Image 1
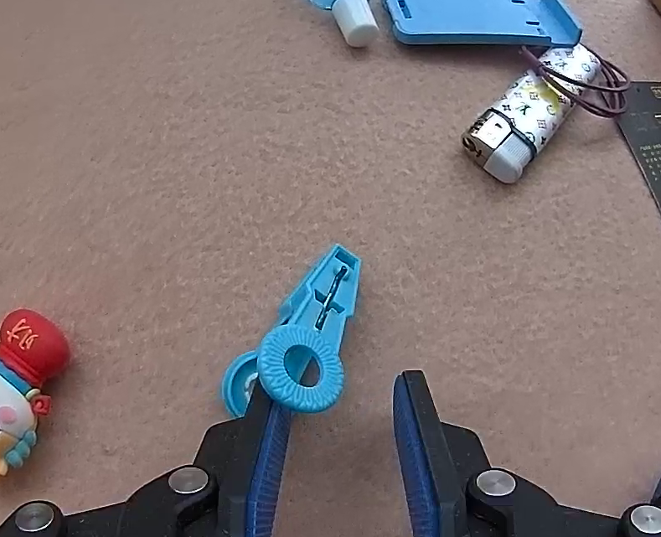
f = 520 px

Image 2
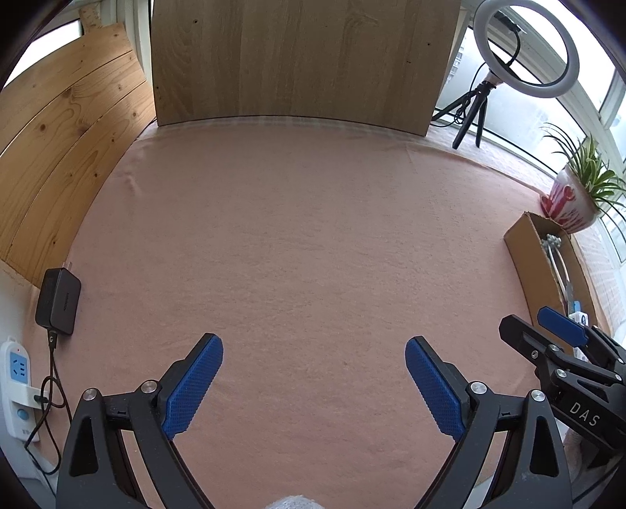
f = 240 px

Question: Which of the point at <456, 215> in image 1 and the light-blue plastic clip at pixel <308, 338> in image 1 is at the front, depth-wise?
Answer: the light-blue plastic clip at pixel <308, 338> in image 1

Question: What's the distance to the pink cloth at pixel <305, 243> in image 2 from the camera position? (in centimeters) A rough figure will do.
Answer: around 24 cm

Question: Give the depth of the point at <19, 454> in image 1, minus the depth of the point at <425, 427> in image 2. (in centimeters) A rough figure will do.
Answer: -6 cm

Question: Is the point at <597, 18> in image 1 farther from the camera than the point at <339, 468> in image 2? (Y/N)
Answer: Y

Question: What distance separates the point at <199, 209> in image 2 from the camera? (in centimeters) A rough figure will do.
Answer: around 25 cm

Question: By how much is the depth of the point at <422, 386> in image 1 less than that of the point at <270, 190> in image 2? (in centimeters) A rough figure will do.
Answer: 16 cm

